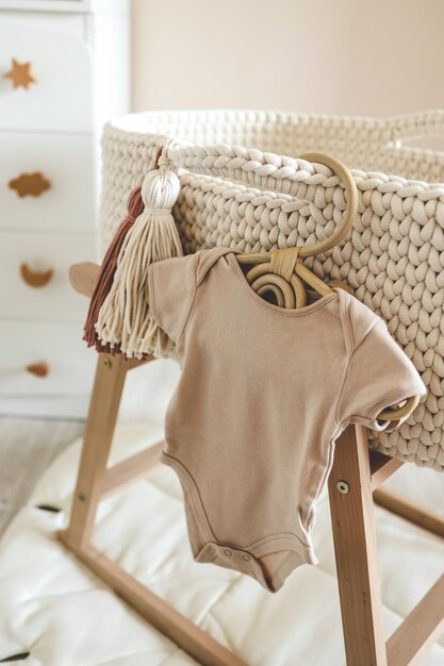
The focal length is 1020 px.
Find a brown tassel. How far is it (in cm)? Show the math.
Location: (111, 269)
Edge pixels: (87, 346), (160, 148)
Apparent size = √((160 - 87)² + (346 - 148)²) = 211 px
Real size ≈ 25.0 cm
Depth = focal length × real size / apparent size = 1020 × 25.0 / 211 = 120.9 cm
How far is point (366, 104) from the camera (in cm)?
196.9
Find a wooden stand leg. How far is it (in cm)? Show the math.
Location: (96, 446)
Edge pixels: (77, 546), (113, 356)
Apparent size = √((113 - 77)² + (546 - 356)²) = 193 px
Real size ≈ 28.3 cm
Depth = focal length × real size / apparent size = 1020 × 28.3 / 193 = 149.6 cm
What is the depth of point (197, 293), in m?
1.121
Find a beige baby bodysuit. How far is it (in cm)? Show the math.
Location: (263, 408)
Edge pixels: (234, 251), (263, 586)
Apparent size = √((263 - 234)² + (586 - 251)²) = 336 px
Real size ≈ 36.9 cm
Depth = focal length × real size / apparent size = 1020 × 36.9 / 336 = 112.0 cm
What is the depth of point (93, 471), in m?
1.507
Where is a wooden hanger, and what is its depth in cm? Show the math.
Location: (293, 270)
Edge pixels: (301, 155), (389, 426)
Apparent size = √((389 - 301)² + (426 - 155)²) = 285 px
Real size ≈ 29.8 cm
Depth = focal length × real size / apparent size = 1020 × 29.8 / 285 = 106.7 cm
